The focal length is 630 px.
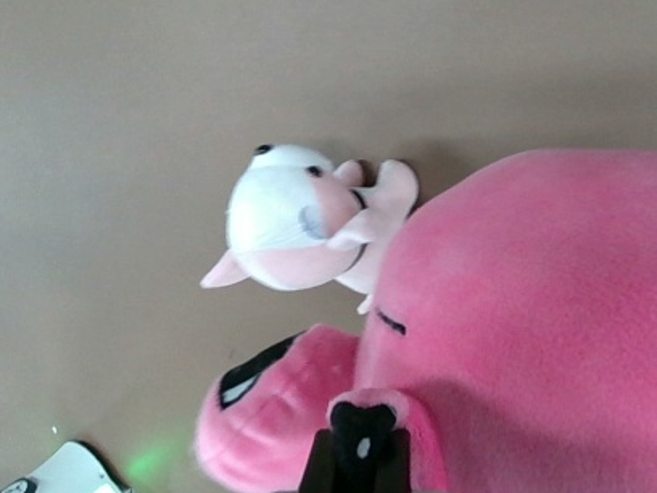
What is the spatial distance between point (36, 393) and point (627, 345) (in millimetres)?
1151

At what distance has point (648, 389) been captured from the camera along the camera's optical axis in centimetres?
18.3

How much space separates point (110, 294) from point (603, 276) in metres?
0.81

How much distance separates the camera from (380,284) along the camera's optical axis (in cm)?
23.2

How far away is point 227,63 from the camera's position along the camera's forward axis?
2.129ft

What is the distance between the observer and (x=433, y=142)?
534 millimetres

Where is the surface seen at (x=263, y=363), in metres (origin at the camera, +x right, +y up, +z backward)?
(-0.022, -0.040, -0.219)

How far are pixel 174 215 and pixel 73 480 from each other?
52.7cm

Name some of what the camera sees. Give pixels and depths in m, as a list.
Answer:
- pink toy [641, 363]: 0.187 m

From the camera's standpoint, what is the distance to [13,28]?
2.790ft

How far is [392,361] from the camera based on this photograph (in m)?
0.21

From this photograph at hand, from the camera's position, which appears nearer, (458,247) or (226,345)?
(458,247)

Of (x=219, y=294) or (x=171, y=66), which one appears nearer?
(x=171, y=66)

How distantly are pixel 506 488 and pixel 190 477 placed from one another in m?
0.84

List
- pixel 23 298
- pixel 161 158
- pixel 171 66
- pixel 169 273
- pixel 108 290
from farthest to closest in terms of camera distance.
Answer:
pixel 23 298 > pixel 108 290 > pixel 169 273 > pixel 161 158 > pixel 171 66

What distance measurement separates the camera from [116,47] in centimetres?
74.3

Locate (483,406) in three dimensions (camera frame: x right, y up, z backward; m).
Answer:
(0.048, -0.050, -0.190)

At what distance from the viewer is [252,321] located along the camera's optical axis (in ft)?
2.46
